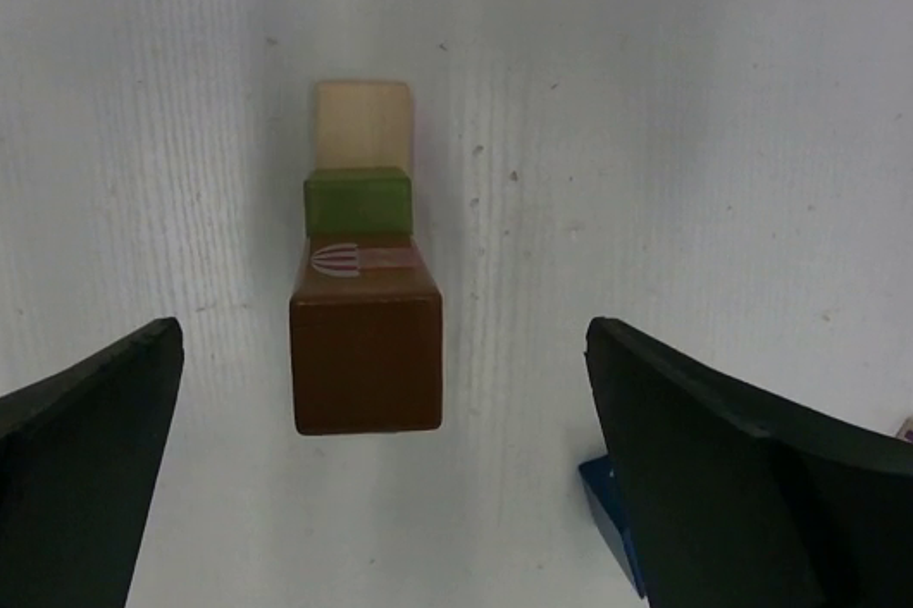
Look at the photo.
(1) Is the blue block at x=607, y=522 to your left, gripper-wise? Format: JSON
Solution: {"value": false}
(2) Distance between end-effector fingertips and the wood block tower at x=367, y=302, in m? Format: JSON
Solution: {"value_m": 0.021}
